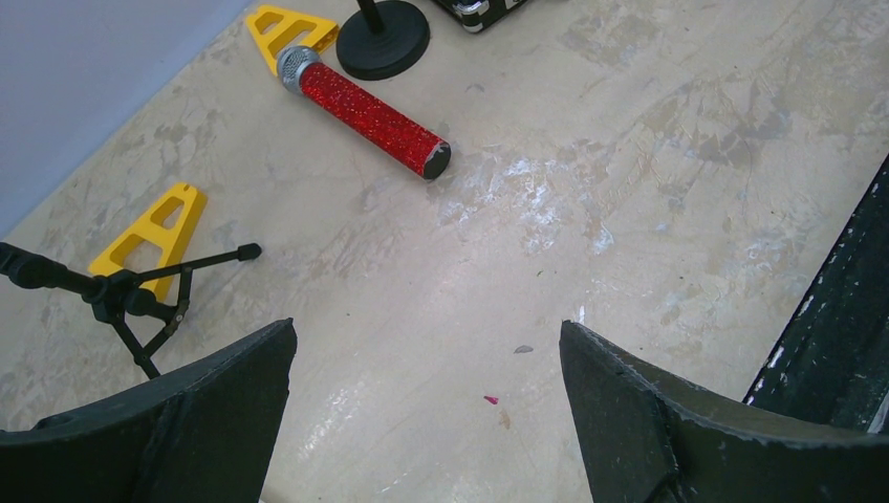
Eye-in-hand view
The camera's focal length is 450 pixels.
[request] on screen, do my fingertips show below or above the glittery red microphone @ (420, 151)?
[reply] below
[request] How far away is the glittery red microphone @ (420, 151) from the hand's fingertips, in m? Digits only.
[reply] 0.280
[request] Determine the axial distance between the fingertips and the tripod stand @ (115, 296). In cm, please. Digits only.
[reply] 12.5
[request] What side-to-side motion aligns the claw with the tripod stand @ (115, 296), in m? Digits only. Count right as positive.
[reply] -0.249
